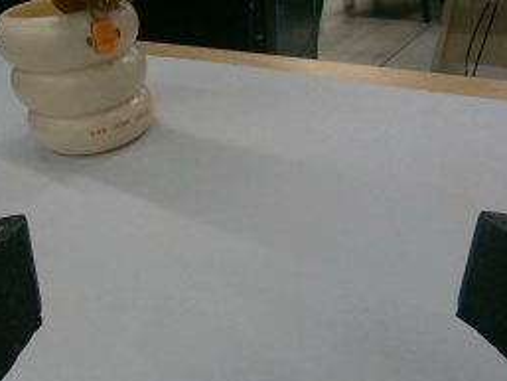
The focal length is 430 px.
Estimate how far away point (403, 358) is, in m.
0.170
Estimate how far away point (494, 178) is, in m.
0.255
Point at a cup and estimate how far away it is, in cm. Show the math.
Location: (77, 89)
Edges: (12, 85), (145, 63)
Apparent size = sqrt((145 - 12)**2 + (85 - 63)**2) = 135 px
Actual size ~ 9.7 cm
Depth = focal length * actual size / apparent size = 430 * 9.7 / 135 = 30.9 cm
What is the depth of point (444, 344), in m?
0.173
